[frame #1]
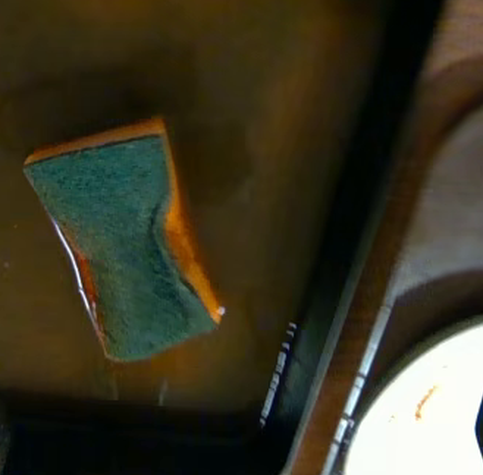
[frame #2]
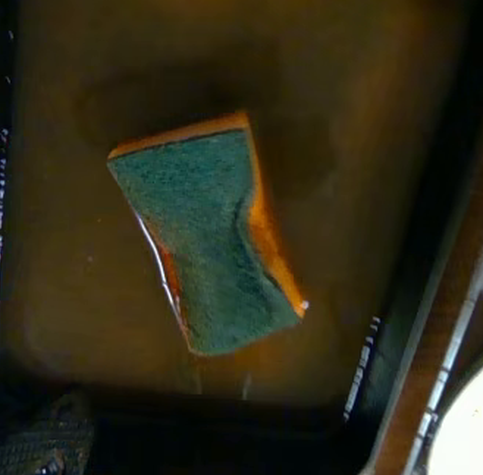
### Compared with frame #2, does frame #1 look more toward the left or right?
right

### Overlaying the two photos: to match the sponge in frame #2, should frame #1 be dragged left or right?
right

